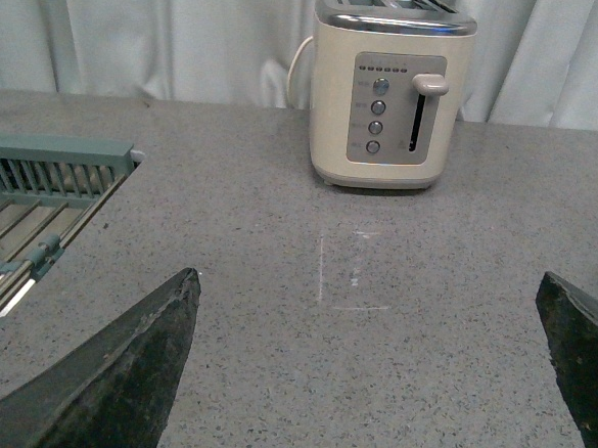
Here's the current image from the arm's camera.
Tell me the sideways distance I'd have to cover to line up with the toaster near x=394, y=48. Give it in centimeters. 5.1 to the right
What forward distance along the approach axis separates the fingertips from the toaster? Give it in centimeters. Just the number. 31.1
